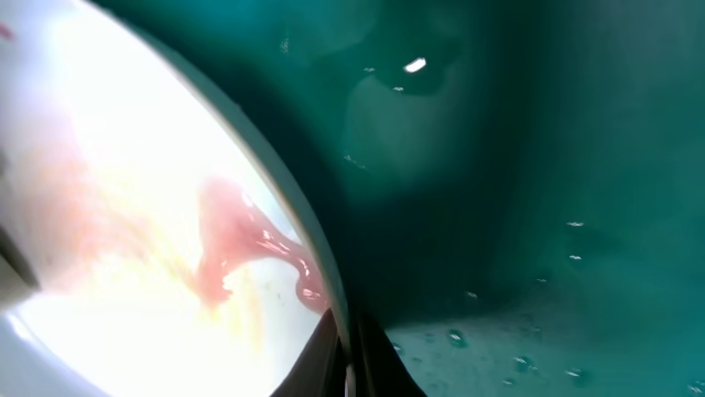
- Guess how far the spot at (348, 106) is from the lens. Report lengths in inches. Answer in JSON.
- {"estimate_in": 3.0}
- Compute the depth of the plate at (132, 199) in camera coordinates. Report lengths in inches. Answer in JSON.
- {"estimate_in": 4.0}
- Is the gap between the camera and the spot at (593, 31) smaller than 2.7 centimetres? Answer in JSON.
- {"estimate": false}
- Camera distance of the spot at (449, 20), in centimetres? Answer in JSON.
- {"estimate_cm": 6.5}
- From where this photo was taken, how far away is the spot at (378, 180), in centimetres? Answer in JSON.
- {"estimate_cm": 8.1}
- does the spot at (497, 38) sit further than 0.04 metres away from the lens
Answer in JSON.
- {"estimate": true}
